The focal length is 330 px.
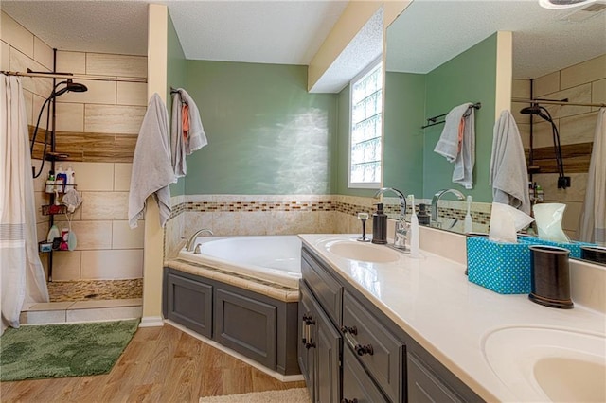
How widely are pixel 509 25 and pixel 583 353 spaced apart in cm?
101

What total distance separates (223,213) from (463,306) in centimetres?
295

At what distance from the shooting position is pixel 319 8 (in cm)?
245

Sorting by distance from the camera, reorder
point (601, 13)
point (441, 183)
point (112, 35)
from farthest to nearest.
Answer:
point (112, 35), point (441, 183), point (601, 13)

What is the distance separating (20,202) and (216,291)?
1.58 metres

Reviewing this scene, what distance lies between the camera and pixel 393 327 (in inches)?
30.1

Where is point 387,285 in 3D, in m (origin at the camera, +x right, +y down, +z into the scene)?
(0.25, 0.24, 0.95)

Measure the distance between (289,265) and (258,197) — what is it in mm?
802

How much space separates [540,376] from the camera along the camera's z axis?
0.56 meters

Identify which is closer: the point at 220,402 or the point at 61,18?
the point at 220,402

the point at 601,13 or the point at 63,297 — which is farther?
the point at 63,297

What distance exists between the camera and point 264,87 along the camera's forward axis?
354 centimetres

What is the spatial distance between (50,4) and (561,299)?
3.43 m

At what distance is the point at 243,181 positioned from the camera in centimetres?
351

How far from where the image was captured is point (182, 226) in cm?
325

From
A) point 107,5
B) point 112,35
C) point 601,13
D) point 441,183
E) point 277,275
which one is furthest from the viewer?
point 112,35

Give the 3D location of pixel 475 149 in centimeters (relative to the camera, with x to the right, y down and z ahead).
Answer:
(68, -20, 129)

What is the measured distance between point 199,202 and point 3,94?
1701mm

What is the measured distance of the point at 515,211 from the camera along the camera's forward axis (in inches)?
39.3

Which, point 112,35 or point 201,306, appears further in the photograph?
point 112,35

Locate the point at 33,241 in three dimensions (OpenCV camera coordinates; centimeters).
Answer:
(-206, 31, 252)

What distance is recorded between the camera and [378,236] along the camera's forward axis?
165 centimetres

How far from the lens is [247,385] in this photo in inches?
71.9
